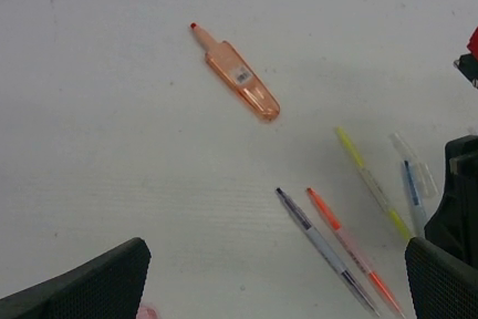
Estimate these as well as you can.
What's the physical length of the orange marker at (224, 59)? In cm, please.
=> 11.2 centimeters
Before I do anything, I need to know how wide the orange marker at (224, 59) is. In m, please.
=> 0.025 meters
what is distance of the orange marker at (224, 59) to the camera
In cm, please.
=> 38.2 centimeters
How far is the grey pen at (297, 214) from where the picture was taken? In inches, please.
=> 15.0 inches
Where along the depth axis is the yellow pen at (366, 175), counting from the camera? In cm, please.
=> 40.2 centimeters
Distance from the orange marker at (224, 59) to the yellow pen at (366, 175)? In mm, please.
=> 166 millimeters
